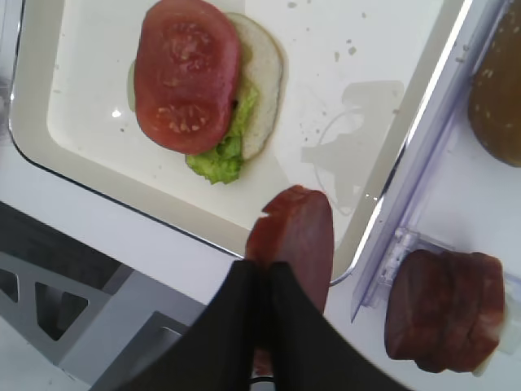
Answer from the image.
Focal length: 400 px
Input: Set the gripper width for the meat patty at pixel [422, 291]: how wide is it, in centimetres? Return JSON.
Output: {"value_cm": 3.3}
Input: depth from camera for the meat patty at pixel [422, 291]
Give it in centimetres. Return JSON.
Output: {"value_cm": 19.5}
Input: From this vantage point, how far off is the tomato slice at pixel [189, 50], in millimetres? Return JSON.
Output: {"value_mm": 221}
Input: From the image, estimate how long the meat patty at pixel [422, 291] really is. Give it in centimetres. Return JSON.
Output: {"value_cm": 5.4}
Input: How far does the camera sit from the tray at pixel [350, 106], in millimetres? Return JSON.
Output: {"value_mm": 234}
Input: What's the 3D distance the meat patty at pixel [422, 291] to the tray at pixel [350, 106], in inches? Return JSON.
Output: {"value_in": 4.3}
